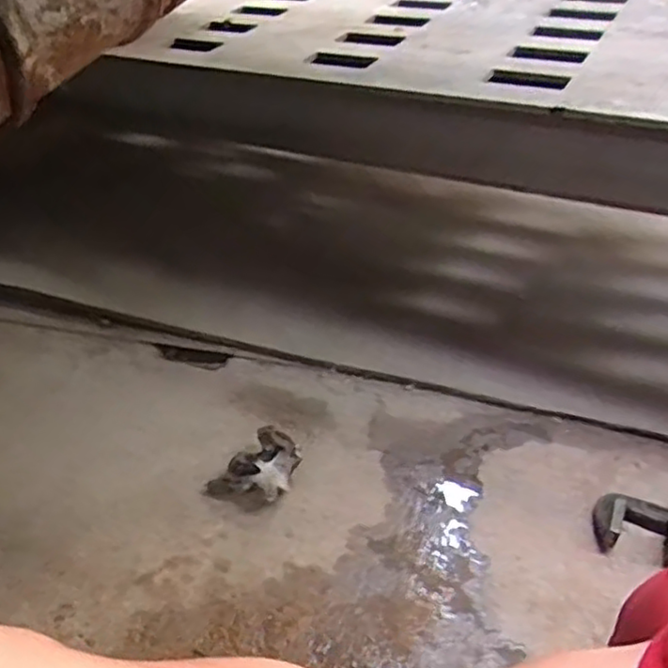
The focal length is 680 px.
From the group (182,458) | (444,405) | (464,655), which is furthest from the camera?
(444,405)

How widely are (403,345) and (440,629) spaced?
46.4 cm

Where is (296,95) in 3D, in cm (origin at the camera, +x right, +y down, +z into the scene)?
(-5.9, -37.4, 108.3)

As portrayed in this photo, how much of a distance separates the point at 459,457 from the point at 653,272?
0.605m

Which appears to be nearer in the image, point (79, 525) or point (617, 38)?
point (79, 525)

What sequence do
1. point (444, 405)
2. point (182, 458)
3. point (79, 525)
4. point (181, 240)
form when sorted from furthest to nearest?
point (181, 240) > point (444, 405) > point (182, 458) > point (79, 525)

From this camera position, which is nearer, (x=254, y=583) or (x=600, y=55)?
(x=254, y=583)

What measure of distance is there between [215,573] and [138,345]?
1.431 ft

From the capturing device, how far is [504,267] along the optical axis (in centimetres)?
126.8

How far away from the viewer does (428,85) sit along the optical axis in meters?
0.954

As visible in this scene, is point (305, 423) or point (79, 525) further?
point (305, 423)

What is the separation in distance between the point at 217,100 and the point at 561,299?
2.279ft

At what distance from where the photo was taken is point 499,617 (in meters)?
0.772

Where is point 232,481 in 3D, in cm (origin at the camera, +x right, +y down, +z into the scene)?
(-13.1, 19.1, 87.7)

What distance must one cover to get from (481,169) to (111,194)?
0.741 meters

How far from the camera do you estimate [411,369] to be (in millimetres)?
1068

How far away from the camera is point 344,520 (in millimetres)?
869

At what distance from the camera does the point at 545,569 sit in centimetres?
82.2

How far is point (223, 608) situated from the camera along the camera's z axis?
29.79 inches

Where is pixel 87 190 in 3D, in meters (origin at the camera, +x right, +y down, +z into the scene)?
(-0.476, -0.278, 1.319)

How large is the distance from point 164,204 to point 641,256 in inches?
36.03

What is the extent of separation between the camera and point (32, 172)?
1.285 metres

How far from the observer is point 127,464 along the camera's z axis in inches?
36.04
